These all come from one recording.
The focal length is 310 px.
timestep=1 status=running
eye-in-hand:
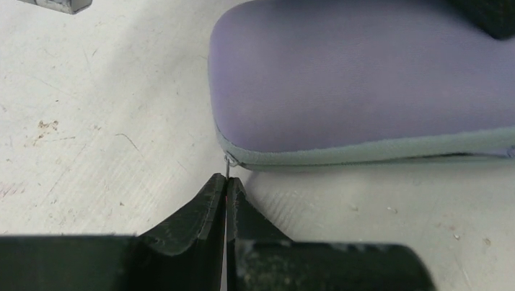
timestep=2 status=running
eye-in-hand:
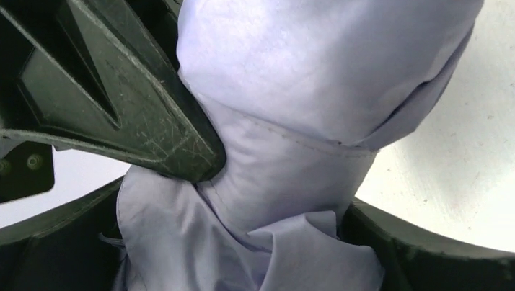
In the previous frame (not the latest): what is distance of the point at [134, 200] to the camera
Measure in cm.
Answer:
16.7
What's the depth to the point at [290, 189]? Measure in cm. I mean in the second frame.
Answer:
7.7
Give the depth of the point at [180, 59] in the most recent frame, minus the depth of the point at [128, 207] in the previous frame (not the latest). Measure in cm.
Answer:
-9.3
